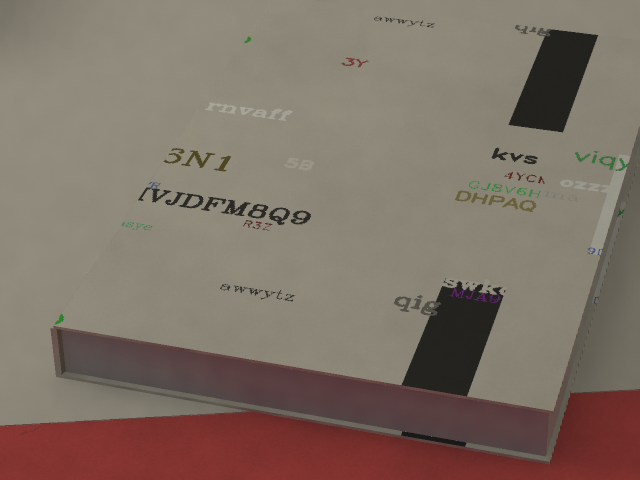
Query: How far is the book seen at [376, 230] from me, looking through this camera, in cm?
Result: 61.3 centimetres
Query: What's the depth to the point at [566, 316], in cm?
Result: 57.4 centimetres
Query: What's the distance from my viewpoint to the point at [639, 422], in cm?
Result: 56.4 centimetres
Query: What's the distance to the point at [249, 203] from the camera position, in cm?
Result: 62.7 centimetres
